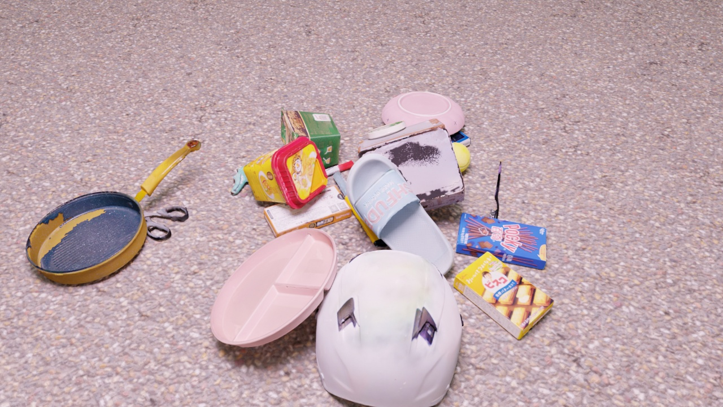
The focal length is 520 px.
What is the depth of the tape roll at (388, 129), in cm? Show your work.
Endpoints: (366, 136), (405, 124)
Real size: about 8.6 cm
Apparent size = sqrt((405 - 366)^2 + (136 - 124)^2) = 41 px
Distance from the camera = focal length * real size / apparent size = 520 * 8.6 / 41 = 109.1 cm
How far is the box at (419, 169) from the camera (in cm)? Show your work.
Endpoints: (359, 157), (446, 130)
Real size: about 17.7 cm
Apparent size = sqrt((446 - 359)^2 + (157 - 130)^2) = 91 px
Distance from the camera = focal length * real size / apparent size = 520 * 17.7 / 91 = 101.1 cm
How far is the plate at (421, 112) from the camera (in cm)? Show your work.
Endpoints: (382, 108), (464, 122)
Real size: about 19.1 cm
Apparent size = sqrt((464 - 382)^2 + (122 - 108)^2) = 83 px
Distance from the camera = focal length * real size / apparent size = 520 * 19.1 / 83 = 119.7 cm
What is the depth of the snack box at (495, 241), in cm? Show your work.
Endpoints: (458, 232), (546, 249)
Real size: about 16.4 cm
Apparent size = sqrt((546 - 458)^2 + (249 - 232)^2) = 90 px
Distance from the camera = focal length * real size / apparent size = 520 * 16.4 / 90 = 94.8 cm
